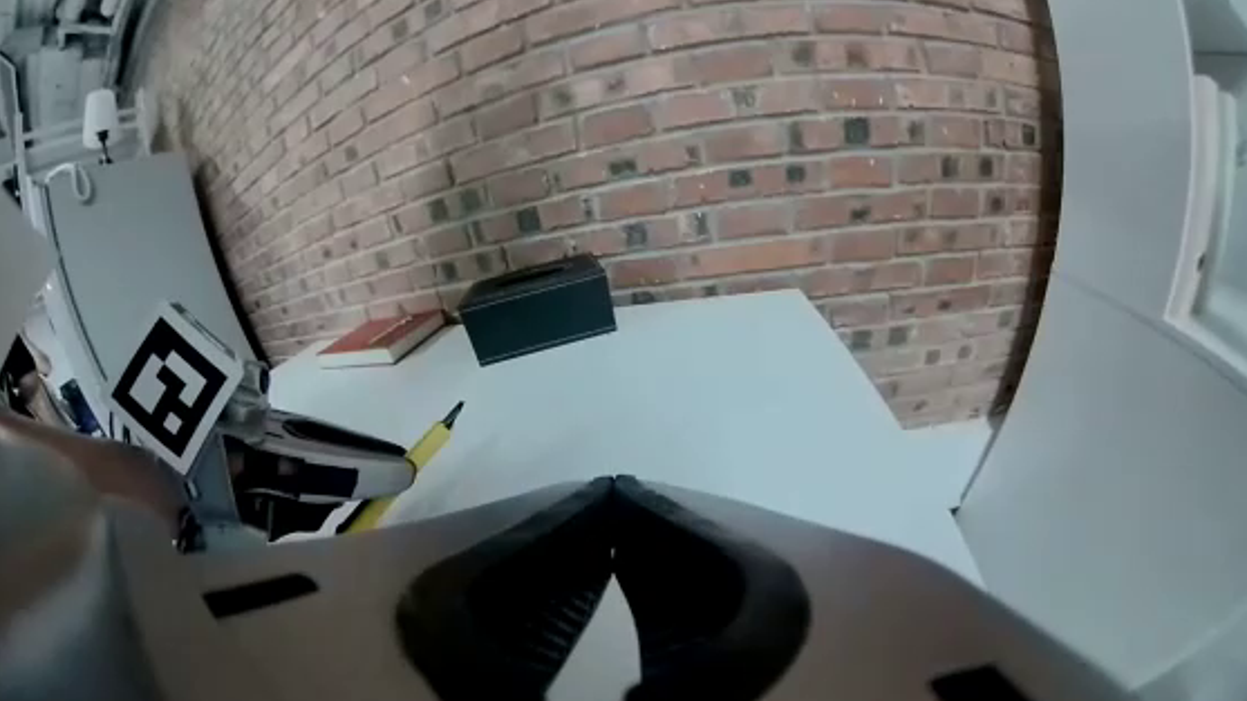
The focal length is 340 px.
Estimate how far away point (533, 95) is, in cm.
46.4
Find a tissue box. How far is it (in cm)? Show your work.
Location: (527, 310)
Edges: (465, 327), (608, 289)
Span in pixels = √((608 − 465)² + (327 − 289)²) = 148 px
Physical span ≈ 19.7 cm
Depth = focal length × physical span ÷ span in pixels = 340 × 19.7 ÷ 148 = 45.3 cm
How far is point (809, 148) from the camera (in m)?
0.432
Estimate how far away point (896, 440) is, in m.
0.201
